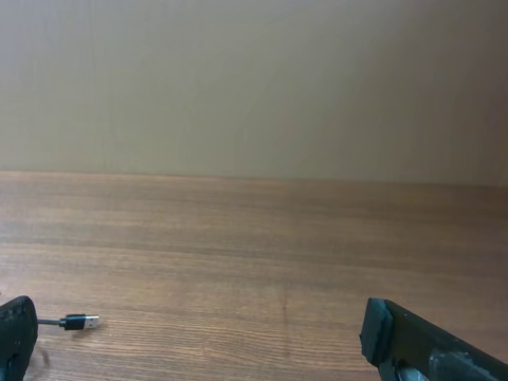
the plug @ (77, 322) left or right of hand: Left
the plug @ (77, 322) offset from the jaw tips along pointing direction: 16 cm
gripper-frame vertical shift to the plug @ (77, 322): 17 cm down
